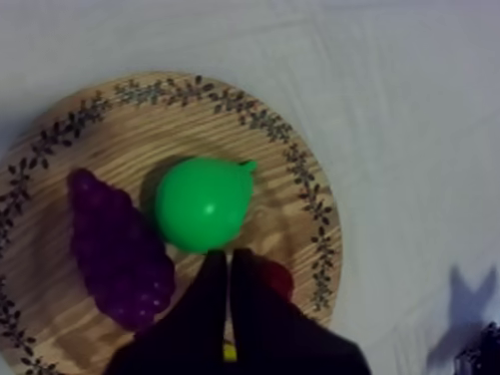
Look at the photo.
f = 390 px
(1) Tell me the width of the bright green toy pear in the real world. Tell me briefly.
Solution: Looks like 6.8 centimeters.
